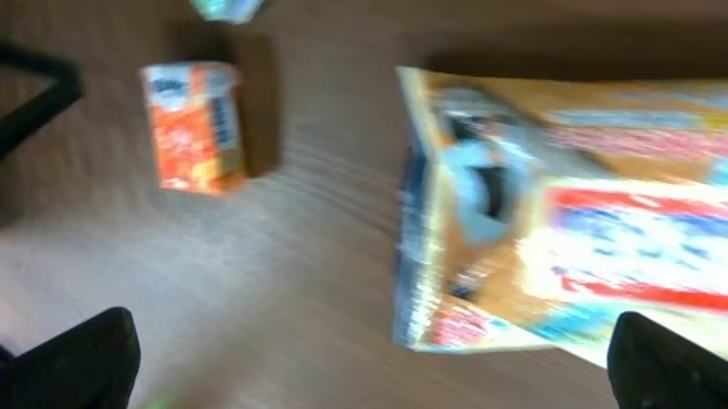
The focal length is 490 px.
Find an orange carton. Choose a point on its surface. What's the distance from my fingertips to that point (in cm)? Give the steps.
Where the fingertips would meet: pixel (370, 336), depth ≈ 9.5 cm
Orange carton: pixel (192, 88), depth ≈ 26.4 cm
Forward = object depth − fingertip depth = 26.4 − 9.5 = 16.9 cm
Right of the fingertips ≈ -9.7 cm
Down from the fingertips ≈ -7.2 cm
Total distance = √(forward² + right² + down²) = √(16.9² + (-9.7)² + (-7.2)²) = 20.8 cm
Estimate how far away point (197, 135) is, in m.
0.27
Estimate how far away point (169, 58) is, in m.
0.31
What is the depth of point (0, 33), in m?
0.39
